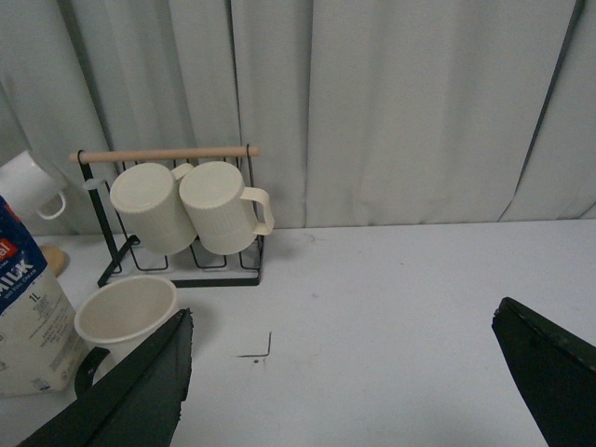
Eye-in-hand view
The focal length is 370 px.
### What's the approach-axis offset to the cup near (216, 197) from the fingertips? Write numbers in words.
thirty-one centimetres

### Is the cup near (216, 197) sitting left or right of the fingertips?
left

